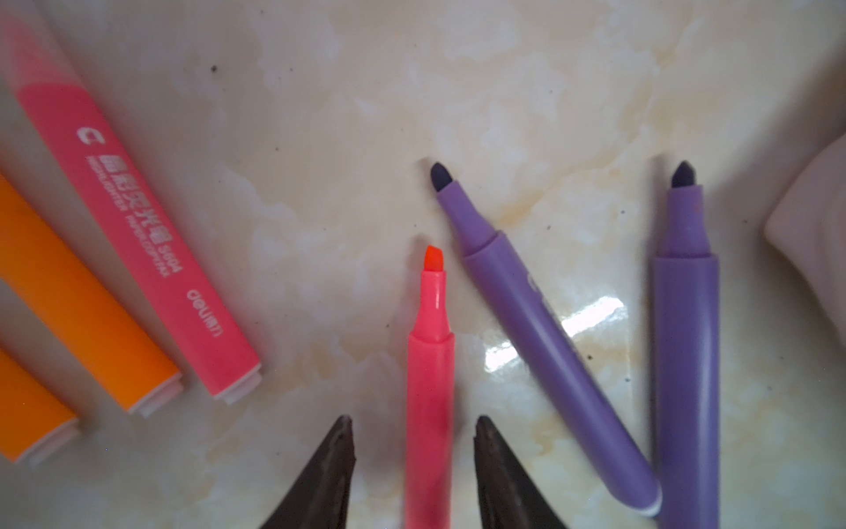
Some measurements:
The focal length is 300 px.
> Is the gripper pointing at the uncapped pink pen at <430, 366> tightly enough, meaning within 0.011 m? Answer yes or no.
No.
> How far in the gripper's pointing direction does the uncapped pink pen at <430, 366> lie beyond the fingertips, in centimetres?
0.6 cm.
